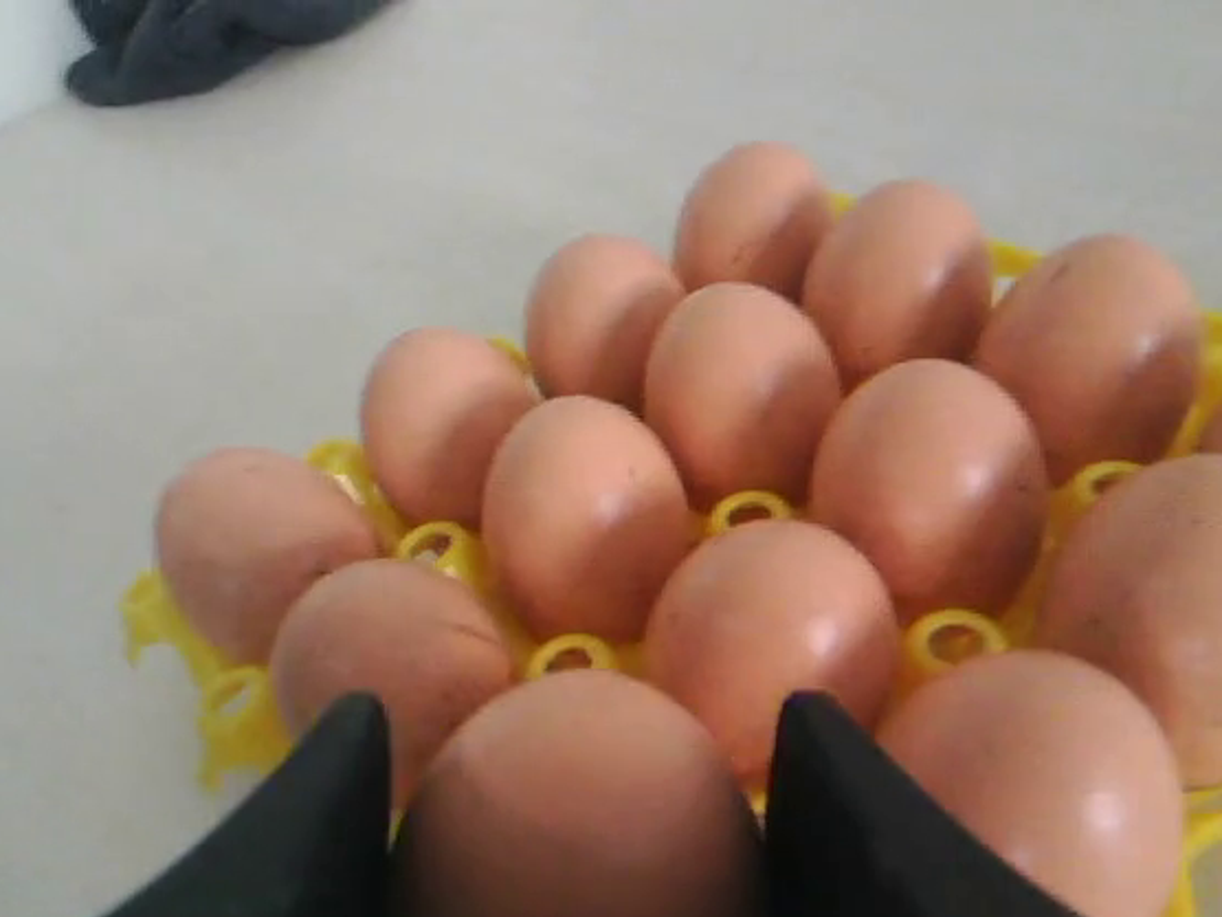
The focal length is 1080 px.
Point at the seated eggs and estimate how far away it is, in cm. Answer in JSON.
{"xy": [743, 385], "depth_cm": 22.1}
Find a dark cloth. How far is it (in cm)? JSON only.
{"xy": [198, 40], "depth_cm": 59.4}
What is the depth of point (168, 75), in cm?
60.4
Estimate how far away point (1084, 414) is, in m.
0.21
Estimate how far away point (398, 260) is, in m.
0.43
